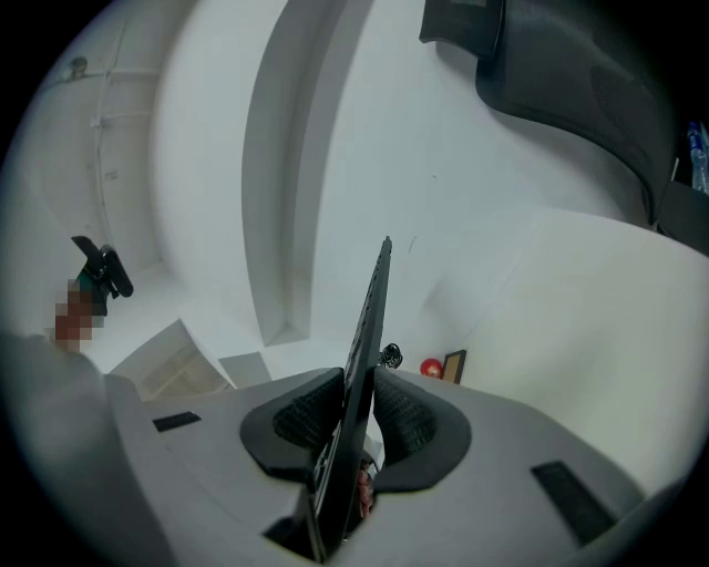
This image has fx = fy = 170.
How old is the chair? The photo can't show how old the chair is.
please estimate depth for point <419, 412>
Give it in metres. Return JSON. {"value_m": 0.059}
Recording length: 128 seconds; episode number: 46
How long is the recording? The recording is 128 seconds long.
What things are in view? In view are a gripper holding a thin dark object with keys, a chair, a small round red object, a plastic bottle, pale walls and a partly pixelated shape on the left.
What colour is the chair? Black or dark grey
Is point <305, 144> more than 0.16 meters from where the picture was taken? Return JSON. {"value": true}
